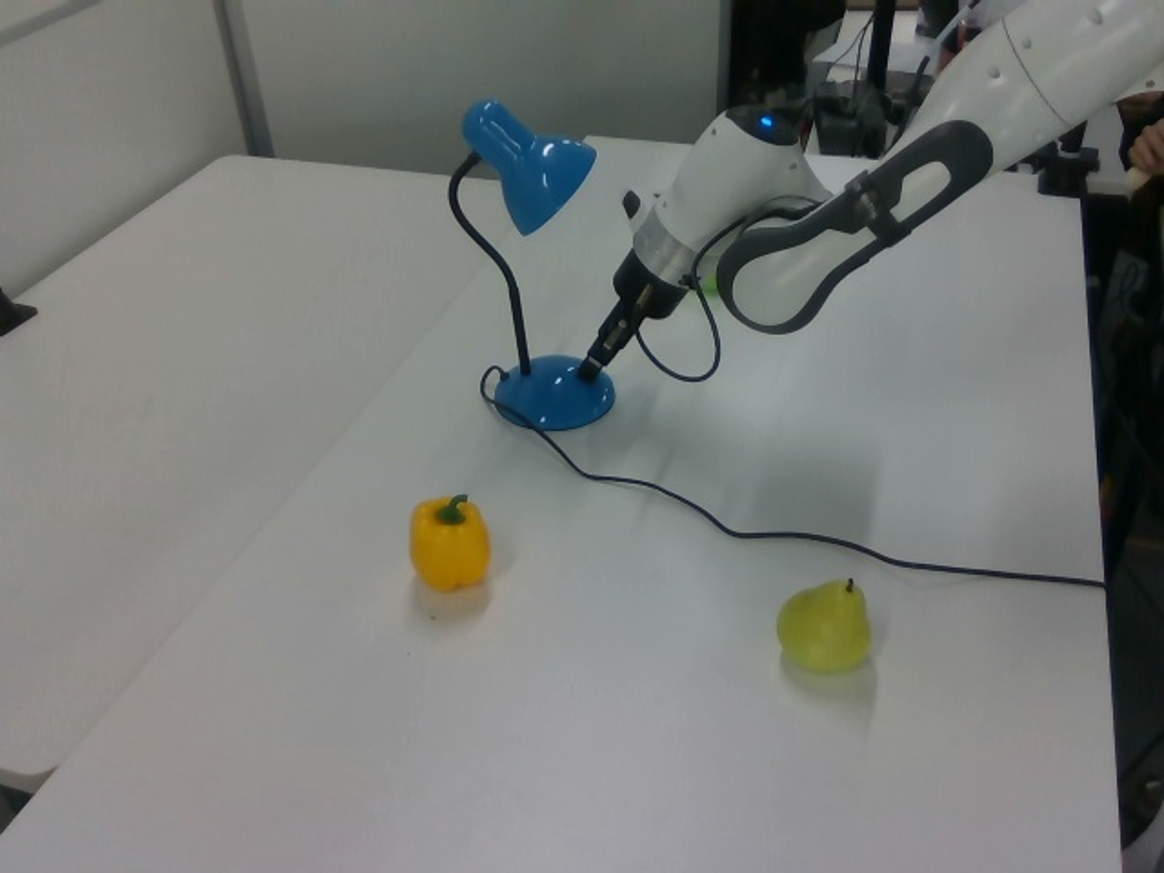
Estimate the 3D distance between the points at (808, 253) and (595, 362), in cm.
33.6
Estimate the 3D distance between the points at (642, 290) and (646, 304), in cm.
1.7
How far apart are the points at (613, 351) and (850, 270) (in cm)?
28.4
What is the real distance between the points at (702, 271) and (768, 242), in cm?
14.1
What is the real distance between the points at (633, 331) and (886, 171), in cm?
34.9
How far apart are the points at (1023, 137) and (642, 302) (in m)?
0.394
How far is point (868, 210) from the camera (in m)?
0.934
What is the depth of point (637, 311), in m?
1.150
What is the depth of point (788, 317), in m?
0.993
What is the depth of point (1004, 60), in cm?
88.8
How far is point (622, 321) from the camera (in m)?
1.163
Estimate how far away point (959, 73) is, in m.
0.912
